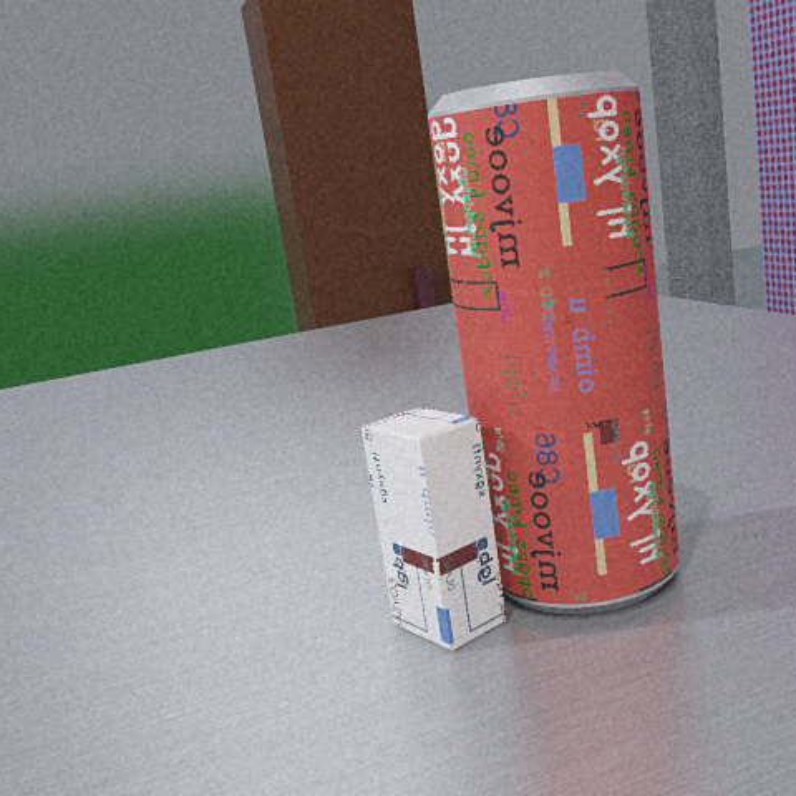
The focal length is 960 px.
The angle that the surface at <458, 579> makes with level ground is 90 degrees.
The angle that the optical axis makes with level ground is 13 degrees.
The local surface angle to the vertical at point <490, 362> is 0 degrees.
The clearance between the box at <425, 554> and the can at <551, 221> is 0.005 metres.
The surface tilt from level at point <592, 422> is 90 degrees.
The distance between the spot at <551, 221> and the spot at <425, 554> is 0.087 metres.
